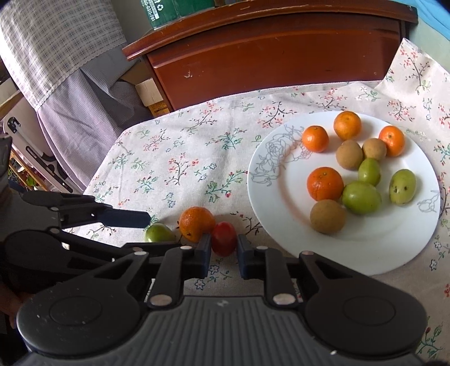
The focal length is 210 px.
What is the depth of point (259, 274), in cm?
9.9
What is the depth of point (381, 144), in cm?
15.8
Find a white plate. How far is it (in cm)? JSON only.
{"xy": [377, 243], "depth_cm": 12.7}
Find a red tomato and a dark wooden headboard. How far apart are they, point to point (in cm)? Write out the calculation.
Red tomato: at (224, 235), depth ≈ 14.8 cm
Dark wooden headboard: at (244, 46), depth ≈ 26.2 cm
Offset across the image ≈ 25.0 cm
Depth offset = 26.2 - 14.8 = 11.4 cm
Straight-line distance = √(offset across the image² + depth offset²) = √(25.0² + 11.4²) = 27.5 cm
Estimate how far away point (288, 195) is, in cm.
18.7
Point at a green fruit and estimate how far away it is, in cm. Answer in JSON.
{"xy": [361, 197], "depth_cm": 13.9}
